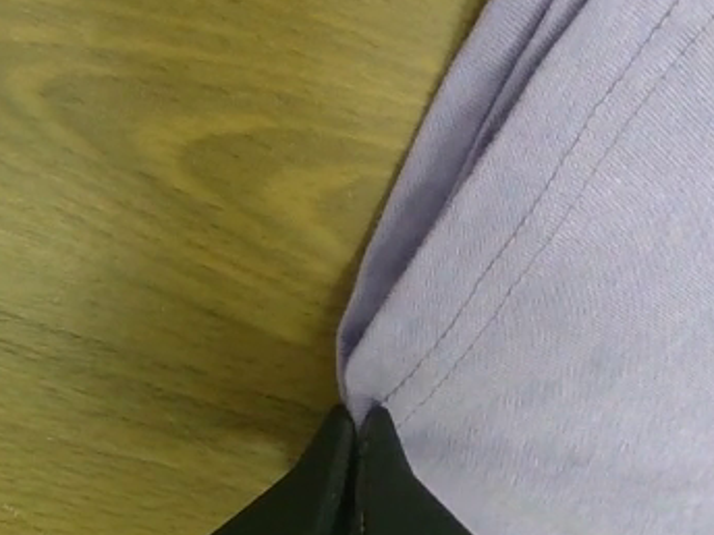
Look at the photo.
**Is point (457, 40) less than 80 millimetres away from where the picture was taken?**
No

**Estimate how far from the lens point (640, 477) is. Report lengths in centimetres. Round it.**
Approximately 16 centimetres

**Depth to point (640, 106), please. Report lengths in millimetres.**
Approximately 139 millimetres

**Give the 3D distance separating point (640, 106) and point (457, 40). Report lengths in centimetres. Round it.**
Approximately 3 centimetres

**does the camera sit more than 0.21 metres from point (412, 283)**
No

